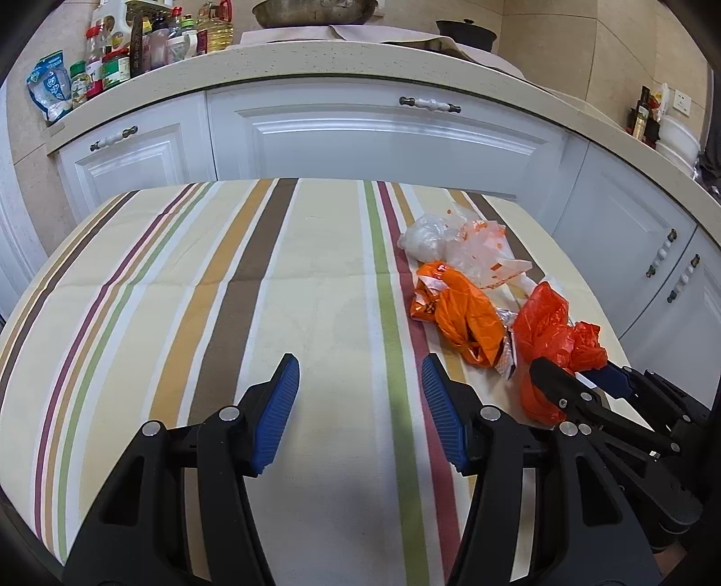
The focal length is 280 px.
[INFO] the striped cloth at (279, 288) camera range: 221 mm.
[INFO] the spot at pixel (477, 378) range from camera: 173 mm.
[INFO] which farther the spot at pixel (303, 486) vs the spot at pixel (239, 121): The spot at pixel (239, 121).
[INFO] the spot at pixel (477, 378) distance from the striped cloth at (279, 288): 166 mm.
[INFO] the spot at pixel (480, 159) camera depth: 514 mm.
[INFO] the spot at pixel (271, 290) rearward offset from the spot at pixel (586, 348): 88 mm.
[INFO] the spot at pixel (310, 183) camera distance: 373 mm.
